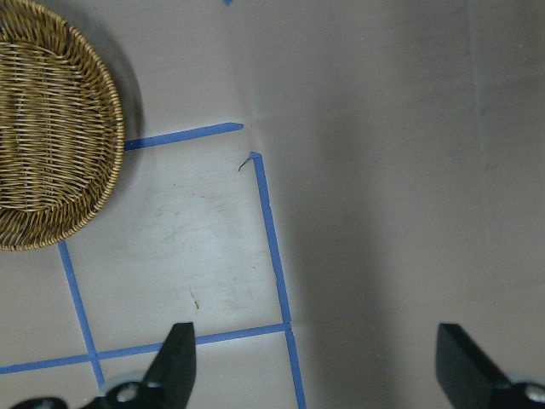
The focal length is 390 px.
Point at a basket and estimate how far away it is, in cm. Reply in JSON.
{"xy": [51, 120], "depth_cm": 41.9}
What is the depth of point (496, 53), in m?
0.408
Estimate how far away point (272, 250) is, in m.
0.446
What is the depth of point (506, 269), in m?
0.446
